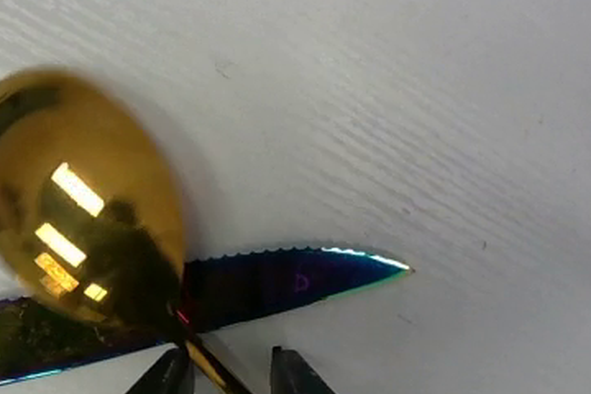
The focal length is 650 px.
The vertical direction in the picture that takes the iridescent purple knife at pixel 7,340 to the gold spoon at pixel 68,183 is up.
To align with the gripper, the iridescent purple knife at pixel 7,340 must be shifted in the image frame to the right.
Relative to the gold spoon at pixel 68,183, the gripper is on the right.
